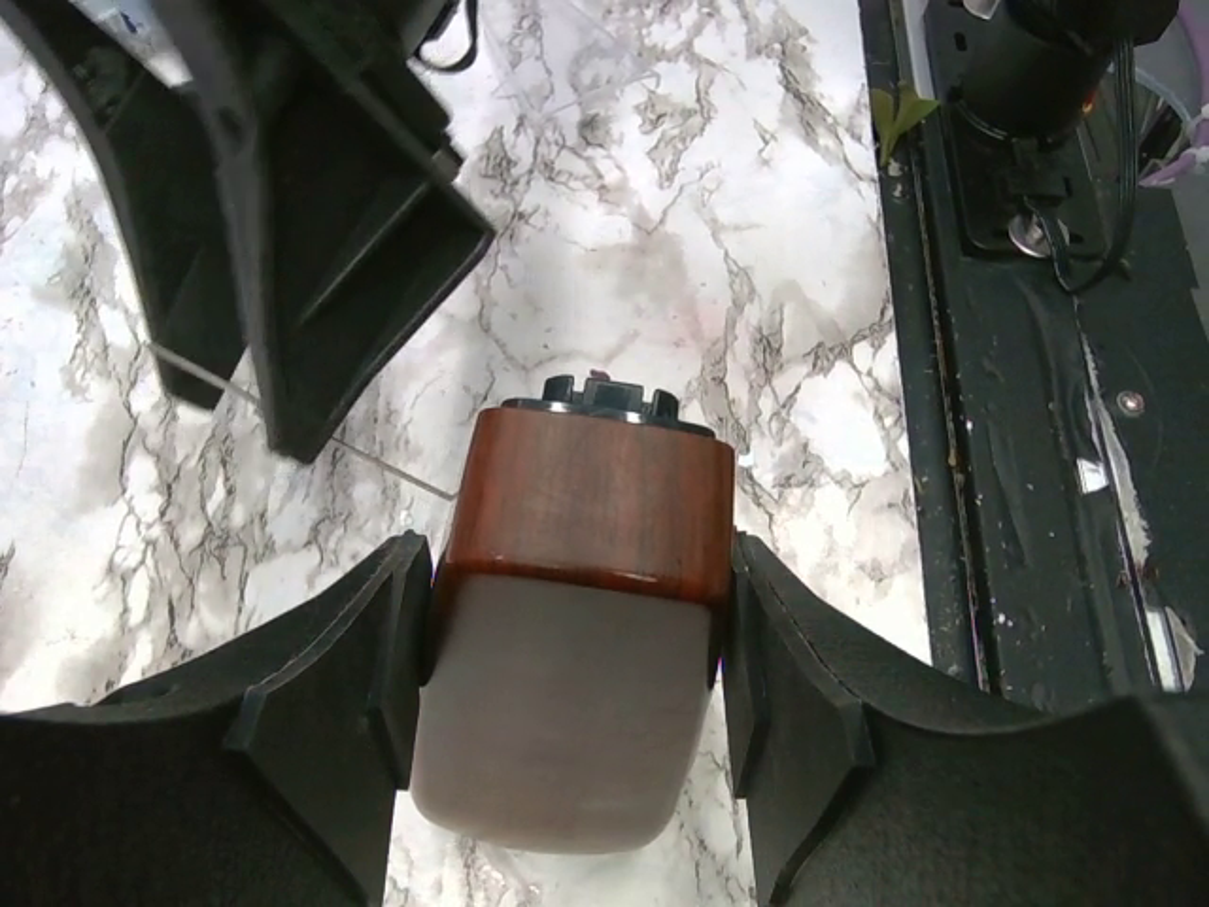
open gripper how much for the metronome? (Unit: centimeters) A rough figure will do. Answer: 4 centimeters
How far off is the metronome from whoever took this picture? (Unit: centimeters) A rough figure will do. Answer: 10 centimeters
